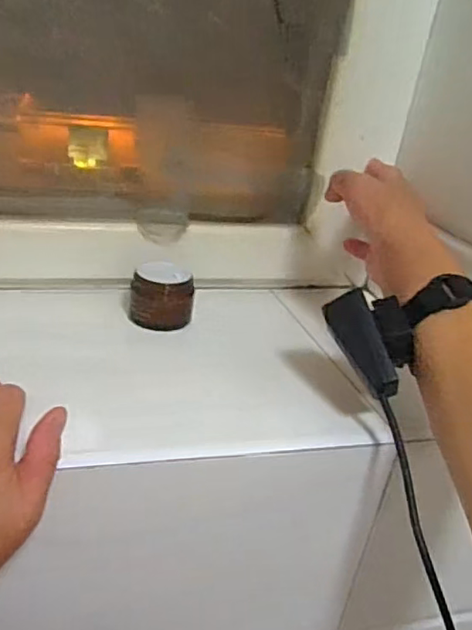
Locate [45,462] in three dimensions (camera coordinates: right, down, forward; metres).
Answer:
(-0.108, 0.083, 0.323)

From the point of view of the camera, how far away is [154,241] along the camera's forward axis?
0.55m

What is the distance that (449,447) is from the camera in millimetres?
351

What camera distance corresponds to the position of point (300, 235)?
59.7cm

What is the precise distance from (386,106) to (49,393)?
1.305 ft

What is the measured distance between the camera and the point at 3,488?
1.018ft

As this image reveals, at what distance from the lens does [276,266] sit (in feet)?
2.00

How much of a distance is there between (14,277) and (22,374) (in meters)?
0.09

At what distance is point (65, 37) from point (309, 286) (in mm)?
327

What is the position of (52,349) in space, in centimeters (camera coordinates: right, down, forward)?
(-16.2, 3.1, 51.3)

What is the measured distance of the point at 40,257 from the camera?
0.52m

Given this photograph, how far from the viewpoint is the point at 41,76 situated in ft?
1.60

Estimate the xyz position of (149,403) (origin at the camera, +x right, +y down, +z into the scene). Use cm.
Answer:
(-8.4, 8.4, 55.9)

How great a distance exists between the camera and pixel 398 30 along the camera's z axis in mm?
542

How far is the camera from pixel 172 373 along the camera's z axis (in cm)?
57.1

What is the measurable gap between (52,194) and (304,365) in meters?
0.27

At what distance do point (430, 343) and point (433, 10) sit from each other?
1.072ft

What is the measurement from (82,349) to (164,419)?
10.4 cm
